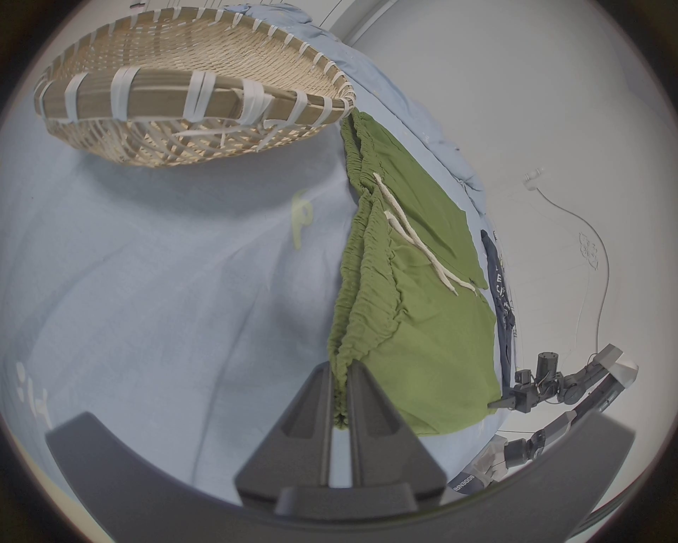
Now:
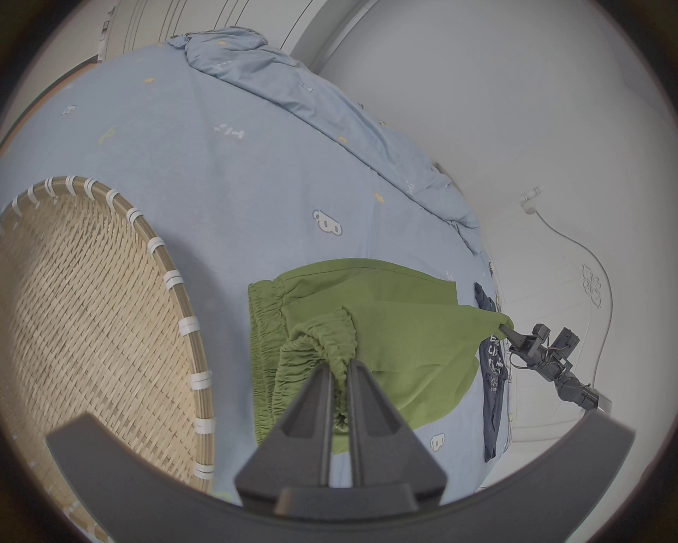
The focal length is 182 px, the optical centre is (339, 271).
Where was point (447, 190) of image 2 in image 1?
[456, 152]
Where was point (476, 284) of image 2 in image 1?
[482, 231]
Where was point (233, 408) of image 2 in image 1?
[327, 161]
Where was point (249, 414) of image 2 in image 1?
[337, 170]
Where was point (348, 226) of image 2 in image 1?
hidden
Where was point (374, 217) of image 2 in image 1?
[402, 138]
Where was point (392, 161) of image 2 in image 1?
[412, 116]
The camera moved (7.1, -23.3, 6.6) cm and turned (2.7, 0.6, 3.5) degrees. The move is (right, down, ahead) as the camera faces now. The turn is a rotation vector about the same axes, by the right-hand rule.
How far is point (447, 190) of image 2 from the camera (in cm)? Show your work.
Match in image 1: (456, 152)
Lens distortion: too large to triangulate
Depth by eye ≈ 63.3 cm
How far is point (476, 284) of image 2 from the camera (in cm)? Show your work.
Match in image 1: (482, 231)
Lens distortion: too large to triangulate
Depth by eye ≈ 60.7 cm
